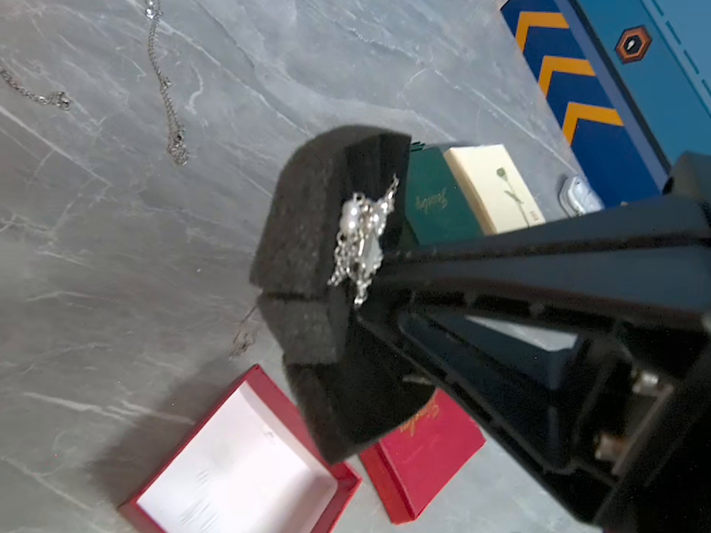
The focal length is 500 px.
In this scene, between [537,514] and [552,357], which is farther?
[537,514]

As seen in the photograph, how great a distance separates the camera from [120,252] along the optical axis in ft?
0.890

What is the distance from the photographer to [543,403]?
12.6 cm

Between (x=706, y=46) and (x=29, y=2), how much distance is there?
0.728m

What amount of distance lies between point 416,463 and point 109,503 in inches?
6.50

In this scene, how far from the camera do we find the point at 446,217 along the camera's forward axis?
0.391m

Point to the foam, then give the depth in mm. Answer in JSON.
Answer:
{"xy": [306, 246], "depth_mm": 97}

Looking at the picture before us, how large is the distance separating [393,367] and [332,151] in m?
0.056

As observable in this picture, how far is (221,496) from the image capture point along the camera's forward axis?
248mm

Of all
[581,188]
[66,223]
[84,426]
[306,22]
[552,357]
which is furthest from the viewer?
[581,188]

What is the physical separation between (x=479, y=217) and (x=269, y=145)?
18.3 centimetres

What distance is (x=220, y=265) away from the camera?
0.993 ft

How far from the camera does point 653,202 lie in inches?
4.55

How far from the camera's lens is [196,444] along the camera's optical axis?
9.91 inches

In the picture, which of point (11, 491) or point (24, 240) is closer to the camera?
point (11, 491)

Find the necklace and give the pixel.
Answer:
(361, 229)

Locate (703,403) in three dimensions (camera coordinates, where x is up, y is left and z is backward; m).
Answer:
(-0.023, -0.063, -0.088)

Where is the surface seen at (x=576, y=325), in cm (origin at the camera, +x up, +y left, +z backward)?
(-1.1, -4.4, -9.9)

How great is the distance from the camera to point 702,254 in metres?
0.097
